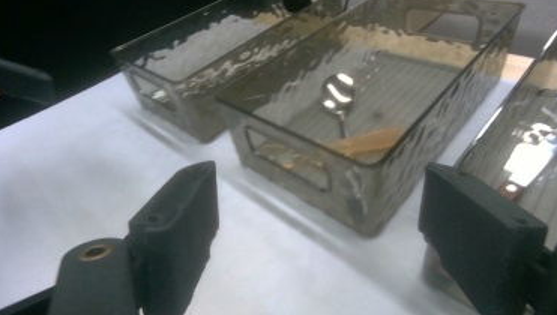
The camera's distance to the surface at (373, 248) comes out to 22.8 centimeters.
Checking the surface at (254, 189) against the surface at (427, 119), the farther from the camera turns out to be the surface at (254, 189).
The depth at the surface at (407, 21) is 38.1 centimeters.
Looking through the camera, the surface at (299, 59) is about 32.6 centimeters away.
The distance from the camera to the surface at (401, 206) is 24.8 centimeters.
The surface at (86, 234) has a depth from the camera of 28.6 centimeters.
